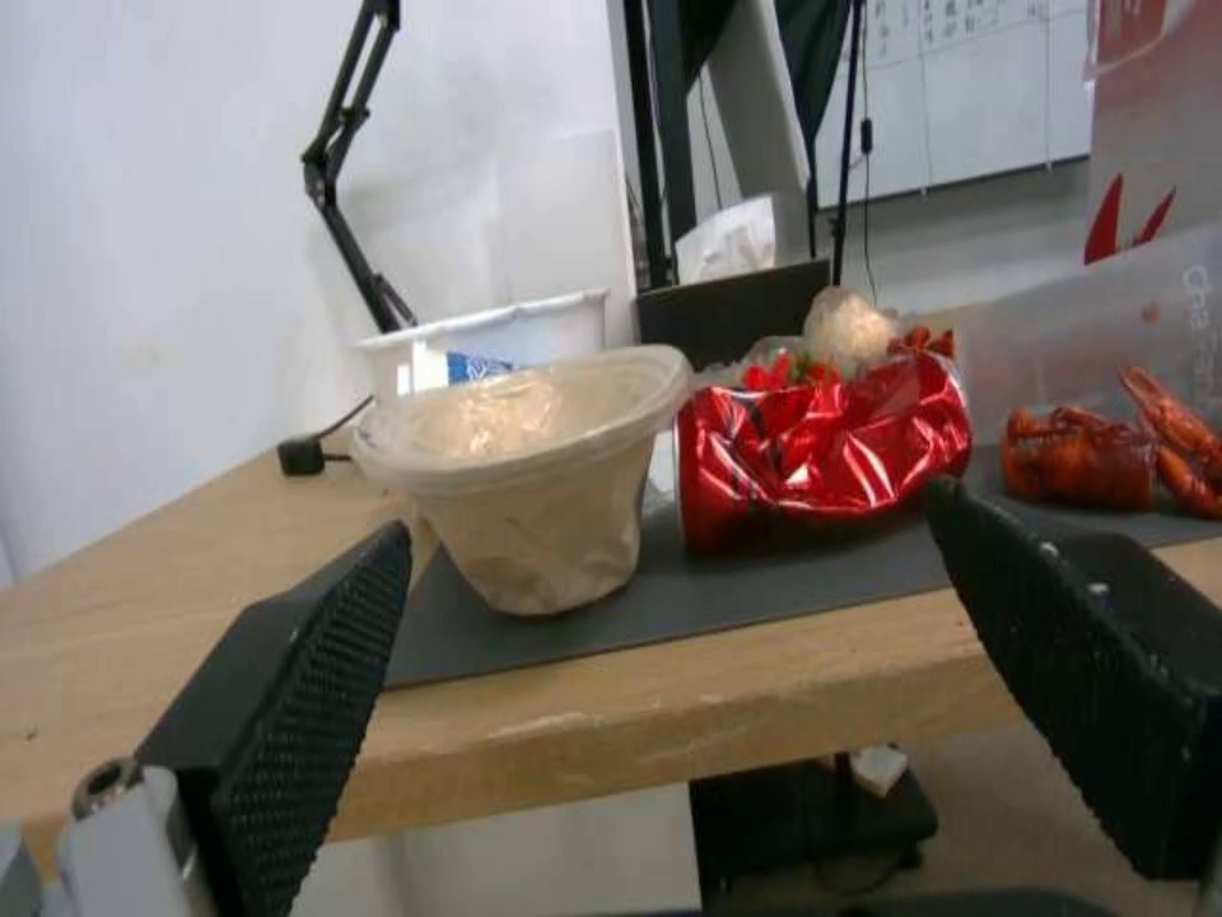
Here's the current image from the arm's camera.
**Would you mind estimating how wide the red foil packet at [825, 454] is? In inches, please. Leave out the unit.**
2.5

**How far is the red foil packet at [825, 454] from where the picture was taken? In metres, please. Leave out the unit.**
0.271

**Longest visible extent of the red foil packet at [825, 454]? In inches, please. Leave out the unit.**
4.8

